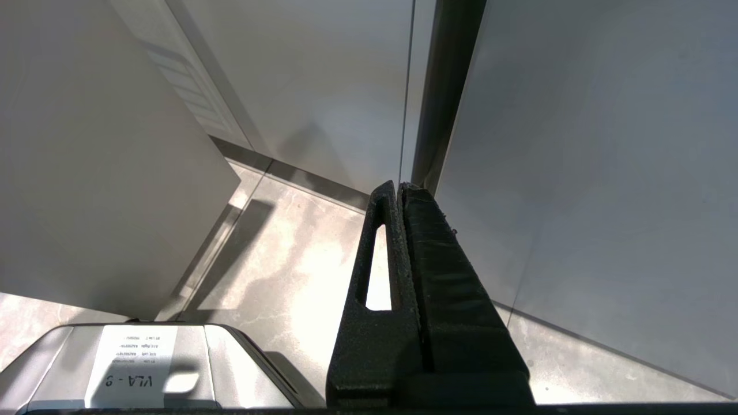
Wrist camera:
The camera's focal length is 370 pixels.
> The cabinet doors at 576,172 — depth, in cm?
~29.6 cm
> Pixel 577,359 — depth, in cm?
~71.9 cm
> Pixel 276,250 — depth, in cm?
~81.2 cm
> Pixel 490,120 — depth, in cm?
~28.3 cm
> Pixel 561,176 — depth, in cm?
~30.8 cm
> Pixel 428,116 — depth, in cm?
~46.1 cm
